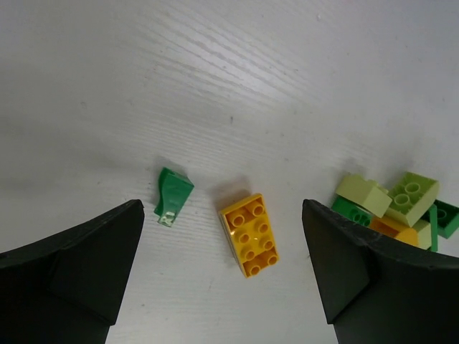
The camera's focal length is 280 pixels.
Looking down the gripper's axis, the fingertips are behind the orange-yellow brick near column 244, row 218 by 0.021 meters.
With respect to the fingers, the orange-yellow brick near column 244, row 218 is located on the right.
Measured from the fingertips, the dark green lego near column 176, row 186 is 0.038 meters away.
